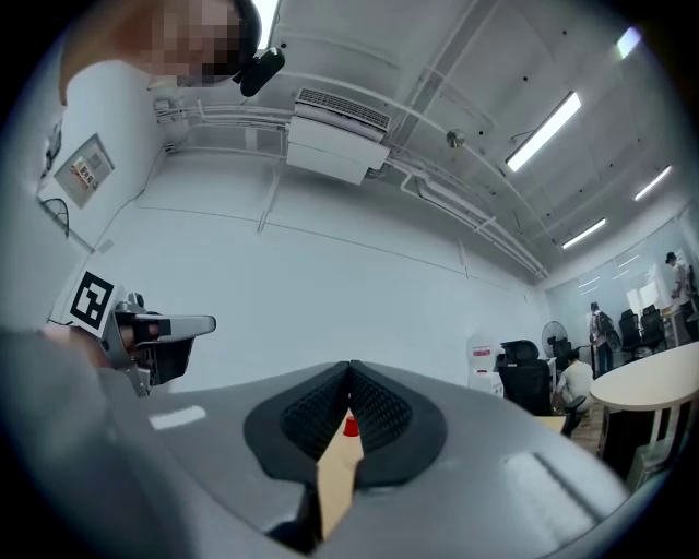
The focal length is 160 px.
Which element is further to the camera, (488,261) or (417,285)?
(488,261)

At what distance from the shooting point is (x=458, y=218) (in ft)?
6.231

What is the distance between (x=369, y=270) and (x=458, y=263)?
145.7cm

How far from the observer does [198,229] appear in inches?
44.40

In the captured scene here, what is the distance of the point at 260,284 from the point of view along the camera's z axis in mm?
1165

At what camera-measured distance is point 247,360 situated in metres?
0.943

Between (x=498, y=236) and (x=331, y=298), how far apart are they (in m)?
2.784

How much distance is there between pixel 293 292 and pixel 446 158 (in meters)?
2.749

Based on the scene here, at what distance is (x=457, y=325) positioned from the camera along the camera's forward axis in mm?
1642

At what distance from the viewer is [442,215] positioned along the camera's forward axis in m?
2.467

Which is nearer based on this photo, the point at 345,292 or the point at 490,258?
the point at 345,292

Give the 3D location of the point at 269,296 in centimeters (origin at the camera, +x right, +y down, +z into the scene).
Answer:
(-59.5, 12.0, 115.4)

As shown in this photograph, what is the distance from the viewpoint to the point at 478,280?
2144mm

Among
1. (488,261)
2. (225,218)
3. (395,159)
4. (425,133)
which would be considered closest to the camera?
(225,218)

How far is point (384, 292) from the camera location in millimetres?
1496

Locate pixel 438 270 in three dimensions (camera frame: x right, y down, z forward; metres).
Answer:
(1.088, -0.123, 1.875)

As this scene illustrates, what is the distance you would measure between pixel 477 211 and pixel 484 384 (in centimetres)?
203.6

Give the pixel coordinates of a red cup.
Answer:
(350, 429)
